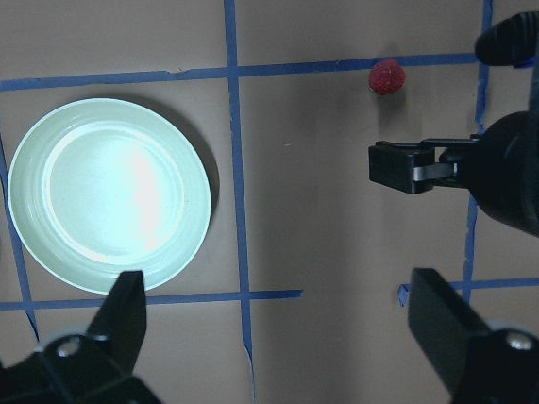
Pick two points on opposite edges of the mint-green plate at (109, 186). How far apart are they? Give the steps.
Physical span ≈ 19.5 cm
Edges: (10, 205), (208, 184)
Span in the image = √((208 − 10)² + (205 − 184)²) = 199 px
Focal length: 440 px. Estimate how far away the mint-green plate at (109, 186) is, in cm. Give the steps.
Depth = focal length × physical span / span in the image = 440 × 19.5 / 199 = 43.1 cm
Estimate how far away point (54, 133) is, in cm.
42.5
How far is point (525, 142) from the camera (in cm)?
22.0
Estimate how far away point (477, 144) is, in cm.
26.3
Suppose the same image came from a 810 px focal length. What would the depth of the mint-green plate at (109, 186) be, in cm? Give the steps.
Depth = focal length × physical span / span in the image = 810 × 19.5 / 199 = 79.4 cm
